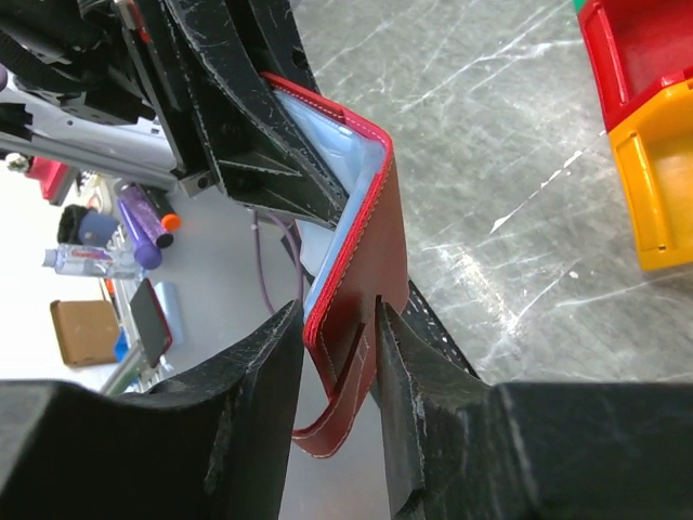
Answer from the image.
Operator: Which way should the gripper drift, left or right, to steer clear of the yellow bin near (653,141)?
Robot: Left
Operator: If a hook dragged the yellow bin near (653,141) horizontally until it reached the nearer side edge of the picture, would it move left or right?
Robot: Right
